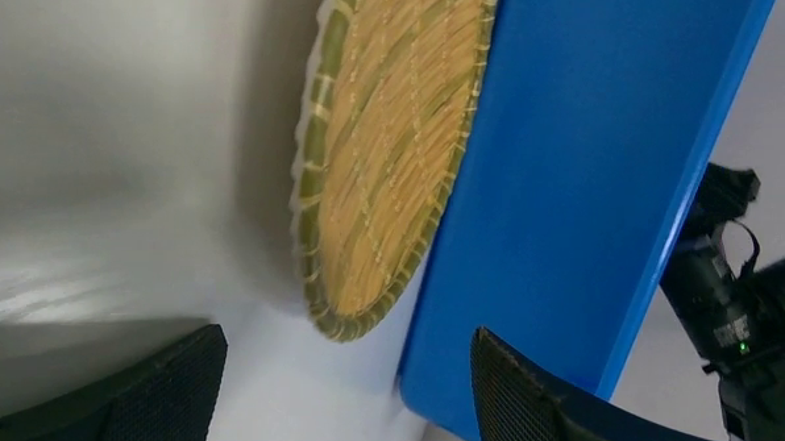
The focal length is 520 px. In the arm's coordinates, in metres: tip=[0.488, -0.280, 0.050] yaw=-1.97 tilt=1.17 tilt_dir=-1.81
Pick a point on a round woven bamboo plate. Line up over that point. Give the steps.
Round woven bamboo plate: at (397, 66)
Spot straight below the gripper: (249, 302)
Error right in the image ≈ 0.092 m
Error up in the image ≈ 0.043 m
Image right, in the arm's axes = (cos(yaw), sin(yaw)) = (cos(-1.97), sin(-1.97)) = (-0.389, -0.921)
Image up, in the arm's axes = (-sin(yaw), cos(yaw)) = (0.921, -0.389)
Move = error right × image right + error up × image up = 0.092 × (-0.389, -0.921) + 0.043 × (0.921, -0.389) = (0.004, -0.101) m
Target = tip + move = (0.488, -0.280) + (0.004, -0.101) = (0.492, -0.381) m
Distance to move = √(0.004² + (-0.101)²) = 0.101 m
Lined up to begin with (within 0.02 m)? 0.101 ≥ 0.02, so no
